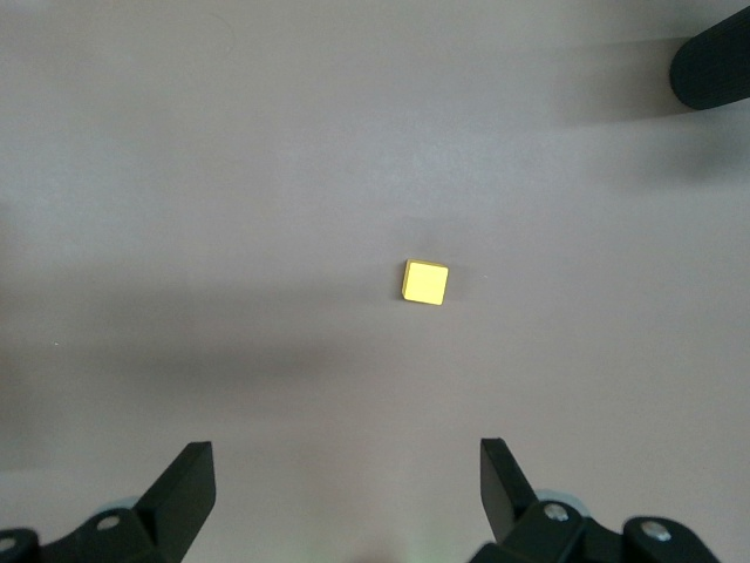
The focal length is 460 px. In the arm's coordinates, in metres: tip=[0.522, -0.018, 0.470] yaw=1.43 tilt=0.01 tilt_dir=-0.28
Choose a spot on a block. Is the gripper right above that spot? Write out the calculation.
Block: at (424, 283)
Spot straight below the gripper: (367, 282)
Gap right in the picture ≈ 0.075 m
Gap up in the picture ≈ 0.005 m
Picture right, in the arm's axes = (cos(yaw), sin(yaw)) = (cos(1.43), sin(1.43)) = (0.140, 0.990)
Picture up, in the arm's axes = (-sin(yaw), cos(yaw)) = (-0.990, 0.140)
Move = gap right × picture right + gap up × picture up = 0.075 × (0.140, 0.990) + 0.005 × (-0.990, 0.140) = (0.006, 0.075) m
Goal = tip + move = (0.522, -0.018) + (0.006, 0.075) = (0.528, 0.057) m
Distance to move = √(0.006² + 0.075²) = 0.075 m
Lined up (within 0.02 m)? 0.075 ≥ 0.02, so no
